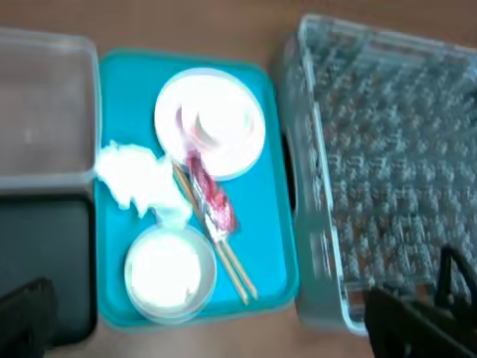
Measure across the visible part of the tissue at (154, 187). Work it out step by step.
Actual span ~ 14.5 cm
Edge pixels: (96, 161), (189, 203)
Apparent span = sqrt((189 - 96)**2 + (203 - 161)**2) = 102 px
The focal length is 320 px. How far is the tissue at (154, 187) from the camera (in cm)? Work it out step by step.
Distance = focal length * actual span / apparent span = 320 * 14.5 / 102 = 45.5 cm
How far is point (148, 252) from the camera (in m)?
0.449
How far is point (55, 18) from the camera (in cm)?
50.9
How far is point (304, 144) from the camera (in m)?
0.510
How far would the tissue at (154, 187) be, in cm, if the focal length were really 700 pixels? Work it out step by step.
Distance = focal length * actual span / apparent span = 700 * 14.5 / 102 = 99.5 cm
